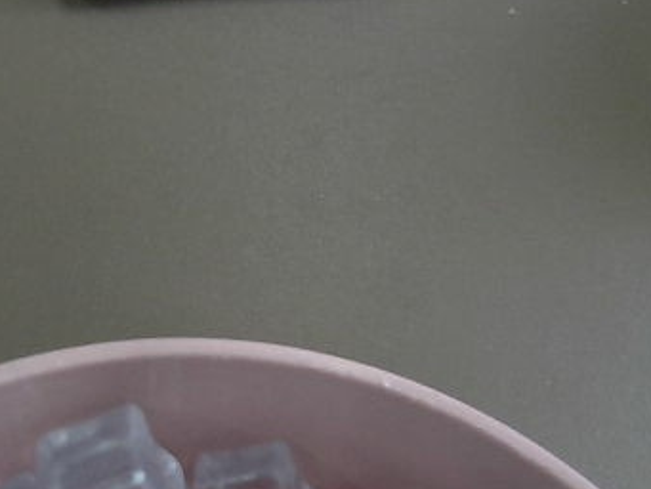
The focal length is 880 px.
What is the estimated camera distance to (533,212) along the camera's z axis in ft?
0.984

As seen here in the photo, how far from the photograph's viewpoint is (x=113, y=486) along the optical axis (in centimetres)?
15.1

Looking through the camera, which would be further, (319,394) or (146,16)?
(146,16)

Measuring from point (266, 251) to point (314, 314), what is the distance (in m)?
0.025

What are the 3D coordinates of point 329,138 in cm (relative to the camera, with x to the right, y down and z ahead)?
(0.1, -3.5, 29.8)

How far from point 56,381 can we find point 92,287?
115 mm

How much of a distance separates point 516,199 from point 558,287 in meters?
0.033

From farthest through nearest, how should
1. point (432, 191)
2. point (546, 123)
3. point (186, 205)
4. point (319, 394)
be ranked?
point (546, 123) → point (432, 191) → point (186, 205) → point (319, 394)

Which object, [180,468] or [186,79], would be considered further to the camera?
[186,79]

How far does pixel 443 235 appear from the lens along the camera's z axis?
28.9 centimetres

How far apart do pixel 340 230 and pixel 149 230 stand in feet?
0.197

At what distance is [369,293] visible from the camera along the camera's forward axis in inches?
10.77

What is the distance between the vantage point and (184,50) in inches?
11.98

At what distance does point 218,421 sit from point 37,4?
198 millimetres

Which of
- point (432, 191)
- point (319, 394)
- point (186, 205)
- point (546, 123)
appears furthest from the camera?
point (546, 123)

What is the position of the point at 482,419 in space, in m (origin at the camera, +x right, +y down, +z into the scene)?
(0.026, 0.030, 0.151)

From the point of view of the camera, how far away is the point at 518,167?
0.308 metres

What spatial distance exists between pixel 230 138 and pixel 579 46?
13.8cm

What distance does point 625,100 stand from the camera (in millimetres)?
332

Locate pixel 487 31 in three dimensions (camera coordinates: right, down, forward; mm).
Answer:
(58, -76, 335)

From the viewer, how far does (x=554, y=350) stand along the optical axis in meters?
0.276

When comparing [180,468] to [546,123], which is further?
[546,123]

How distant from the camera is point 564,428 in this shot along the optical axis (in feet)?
0.867
